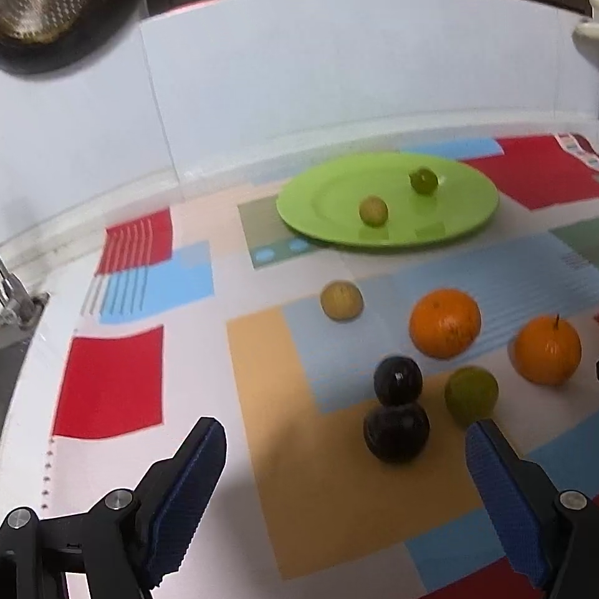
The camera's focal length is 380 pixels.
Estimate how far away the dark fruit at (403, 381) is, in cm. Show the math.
Actual size ≈ 2.5 cm
Edge pixels: (373, 381), (422, 381)
Size in the image = 422 − 373 = 49 px
Depth = focal length × actual size ÷ size in the image = 380 × 2.5 ÷ 49 = 19.4 cm
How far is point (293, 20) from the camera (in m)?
0.33
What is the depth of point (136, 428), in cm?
20.1
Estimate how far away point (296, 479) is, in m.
0.17
